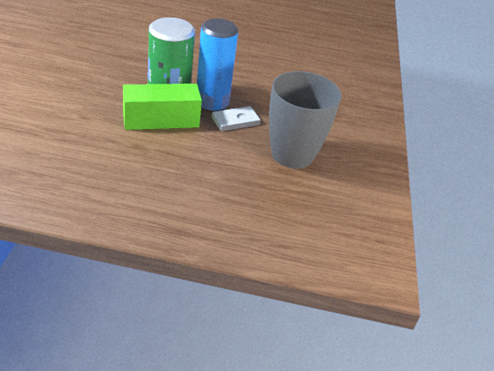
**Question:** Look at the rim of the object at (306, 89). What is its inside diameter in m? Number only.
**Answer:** 0.088

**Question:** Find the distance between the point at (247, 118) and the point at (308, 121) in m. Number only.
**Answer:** 0.160

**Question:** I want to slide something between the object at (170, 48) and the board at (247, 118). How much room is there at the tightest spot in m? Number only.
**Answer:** 0.047

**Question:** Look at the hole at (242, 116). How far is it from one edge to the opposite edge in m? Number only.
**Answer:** 0.018

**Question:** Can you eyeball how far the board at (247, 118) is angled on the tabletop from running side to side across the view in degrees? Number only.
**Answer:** 24

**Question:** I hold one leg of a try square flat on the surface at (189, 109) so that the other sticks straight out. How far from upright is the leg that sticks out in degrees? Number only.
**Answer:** 90

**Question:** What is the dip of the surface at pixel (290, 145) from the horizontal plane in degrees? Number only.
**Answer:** 80

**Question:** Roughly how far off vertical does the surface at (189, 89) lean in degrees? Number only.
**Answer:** 90

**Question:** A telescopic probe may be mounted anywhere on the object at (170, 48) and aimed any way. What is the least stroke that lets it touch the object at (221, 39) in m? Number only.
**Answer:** 0.008

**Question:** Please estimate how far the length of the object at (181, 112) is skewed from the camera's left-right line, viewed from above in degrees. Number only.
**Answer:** 12

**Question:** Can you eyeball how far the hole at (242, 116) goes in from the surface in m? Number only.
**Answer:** 0.004

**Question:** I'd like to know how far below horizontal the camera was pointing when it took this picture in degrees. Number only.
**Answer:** 42

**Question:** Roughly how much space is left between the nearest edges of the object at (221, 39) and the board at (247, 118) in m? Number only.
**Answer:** 0.008

